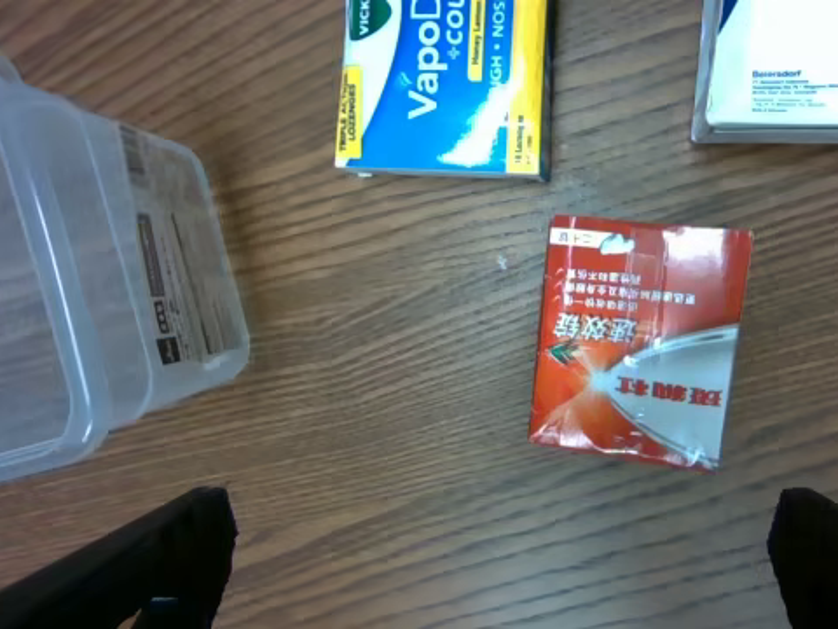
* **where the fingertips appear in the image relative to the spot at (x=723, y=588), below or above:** Above
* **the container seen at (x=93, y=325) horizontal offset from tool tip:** Left by 12 centimetres
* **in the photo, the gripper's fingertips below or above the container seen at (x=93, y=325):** Below
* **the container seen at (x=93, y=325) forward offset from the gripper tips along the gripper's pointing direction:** 8 centimetres
